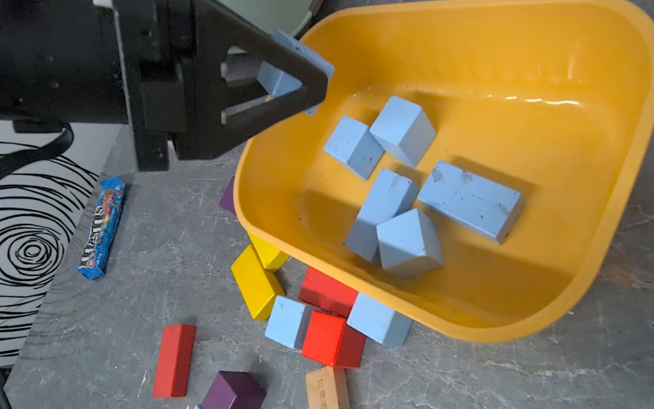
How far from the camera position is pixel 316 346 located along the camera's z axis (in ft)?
0.780

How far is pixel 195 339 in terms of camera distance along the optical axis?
14.23 inches

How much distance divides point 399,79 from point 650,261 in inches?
8.11

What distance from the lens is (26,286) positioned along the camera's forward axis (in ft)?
2.154

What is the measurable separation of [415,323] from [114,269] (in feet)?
1.395

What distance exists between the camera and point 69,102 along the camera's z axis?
7.00 inches

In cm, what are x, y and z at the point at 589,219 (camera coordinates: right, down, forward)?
(14.4, 0.7, 18.6)

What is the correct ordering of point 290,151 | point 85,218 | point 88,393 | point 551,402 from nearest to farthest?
point 551,402
point 290,151
point 88,393
point 85,218

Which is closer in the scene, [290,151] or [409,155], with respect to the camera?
[409,155]

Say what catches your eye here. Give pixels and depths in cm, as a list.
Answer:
- yellow tub (653,92): 13.6 cm

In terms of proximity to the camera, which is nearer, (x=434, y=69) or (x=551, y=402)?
(x=551, y=402)

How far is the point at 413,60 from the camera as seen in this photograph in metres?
0.273

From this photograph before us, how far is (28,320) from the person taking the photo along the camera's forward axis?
0.663 metres

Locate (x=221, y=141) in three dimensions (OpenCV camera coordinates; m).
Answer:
(-0.050, -0.028, 0.197)

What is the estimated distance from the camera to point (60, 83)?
0.172 meters

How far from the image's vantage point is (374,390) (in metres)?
0.231

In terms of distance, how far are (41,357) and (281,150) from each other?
49.1cm

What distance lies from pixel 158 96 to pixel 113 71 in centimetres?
2.4
